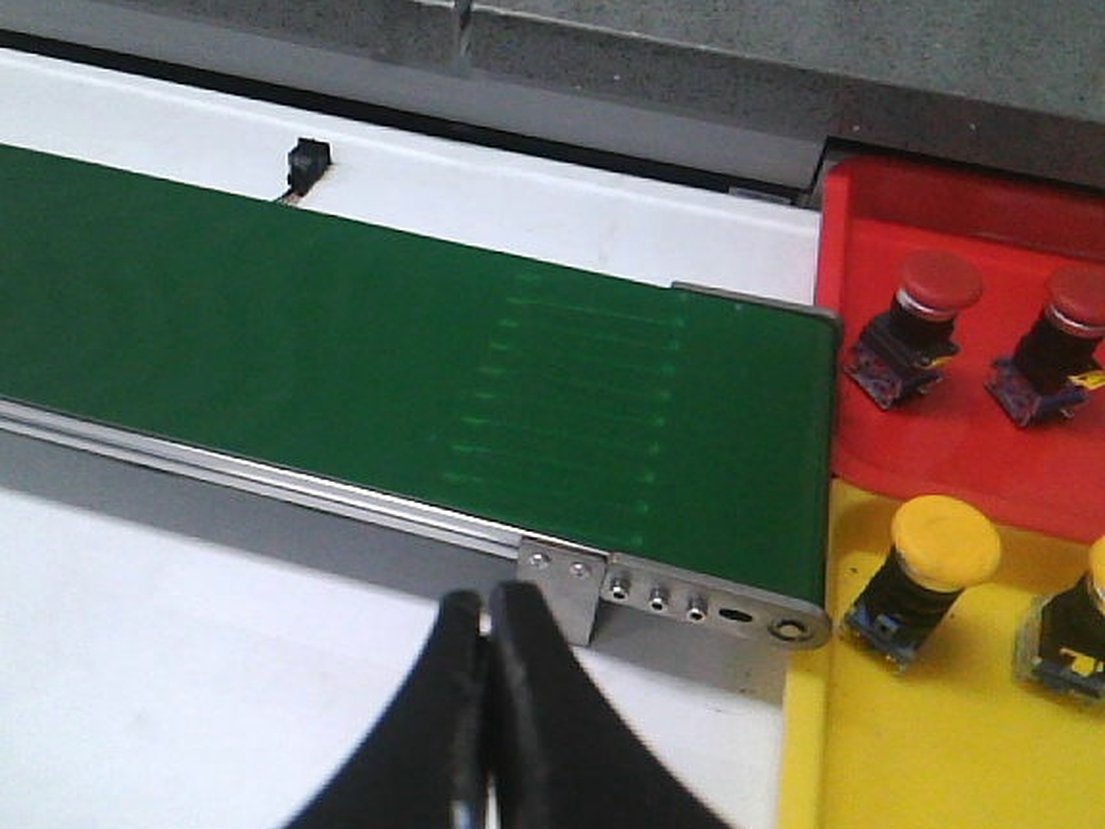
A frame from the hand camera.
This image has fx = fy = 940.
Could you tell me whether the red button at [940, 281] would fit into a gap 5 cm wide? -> Yep.
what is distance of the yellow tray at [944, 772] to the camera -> 36.3 cm.
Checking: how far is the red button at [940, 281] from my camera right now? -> 43.1 cm.
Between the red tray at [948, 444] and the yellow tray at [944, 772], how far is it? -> 16.6 cm.
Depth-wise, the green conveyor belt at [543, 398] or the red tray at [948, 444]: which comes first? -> The green conveyor belt.
